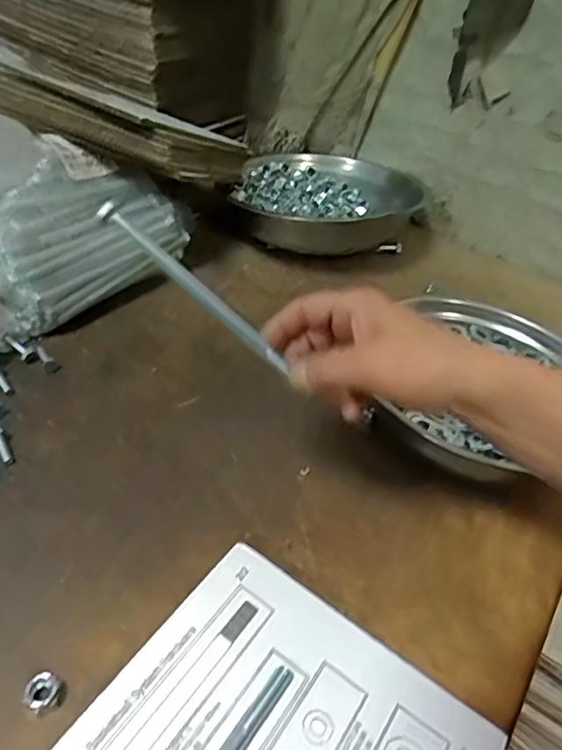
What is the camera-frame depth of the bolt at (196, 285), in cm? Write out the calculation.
Edges: (101, 206), (289, 374)
True size parallel to the image plane ≈ 15.5 cm
Size in the image = sqrt((289 - 101)^2 + (374 - 206)^2) = 252 px
Focal length ≈ 580 px
Distance = focal length * true size / size in the image = 580 * 15.5 / 252 = 35.7 cm
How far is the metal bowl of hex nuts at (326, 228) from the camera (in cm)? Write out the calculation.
Edges: (232, 193), (414, 216)
True size parallel to the image plane ≈ 23.6 cm
Size in the image = sqrt((414 - 232)^2 + (216 - 193)^2) = 183 px
Distance = focal length * true size / size in the image = 580 * 23.6 / 183 = 74.8 cm
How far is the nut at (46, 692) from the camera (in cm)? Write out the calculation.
Edges: (43, 670), (43, 712)
True size parallel to the image plane ≈ 2.3 cm
Size in the image = 712 - 670 = 42 px
Distance = focal length * true size / size in the image = 580 * 2.3 / 42 = 31.8 cm
